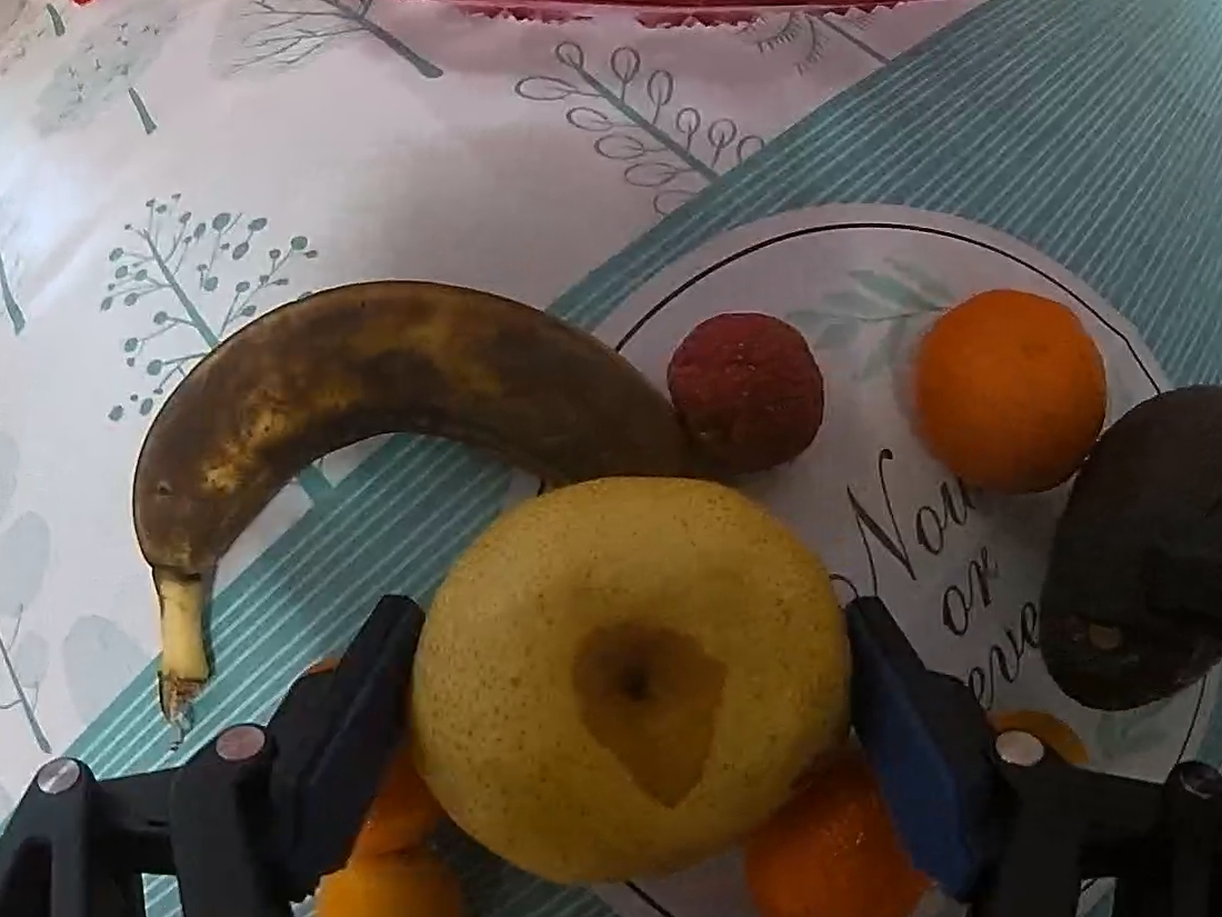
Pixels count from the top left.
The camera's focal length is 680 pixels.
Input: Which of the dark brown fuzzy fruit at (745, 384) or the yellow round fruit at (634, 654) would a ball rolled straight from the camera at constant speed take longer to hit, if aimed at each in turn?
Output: the dark brown fuzzy fruit
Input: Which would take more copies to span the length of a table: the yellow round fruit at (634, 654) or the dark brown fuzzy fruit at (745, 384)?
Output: the dark brown fuzzy fruit
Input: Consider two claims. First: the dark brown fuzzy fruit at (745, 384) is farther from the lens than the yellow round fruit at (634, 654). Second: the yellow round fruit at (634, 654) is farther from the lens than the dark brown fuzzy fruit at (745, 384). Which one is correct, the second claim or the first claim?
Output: the first claim
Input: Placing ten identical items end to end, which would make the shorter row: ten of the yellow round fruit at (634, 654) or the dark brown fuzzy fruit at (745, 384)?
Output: the dark brown fuzzy fruit
